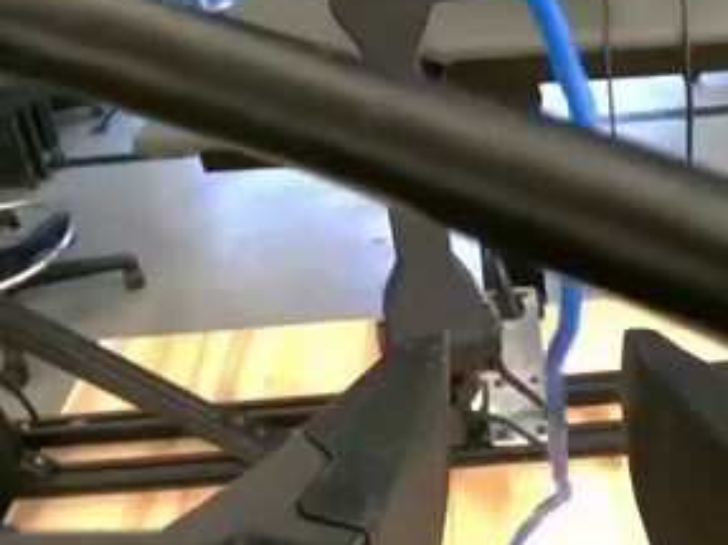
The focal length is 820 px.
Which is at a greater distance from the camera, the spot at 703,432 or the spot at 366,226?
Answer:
The spot at 366,226
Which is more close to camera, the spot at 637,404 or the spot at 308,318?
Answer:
The spot at 637,404
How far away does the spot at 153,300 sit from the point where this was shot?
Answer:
Roughly 2.19 metres
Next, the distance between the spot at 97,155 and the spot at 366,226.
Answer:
Roughly 1.11 metres
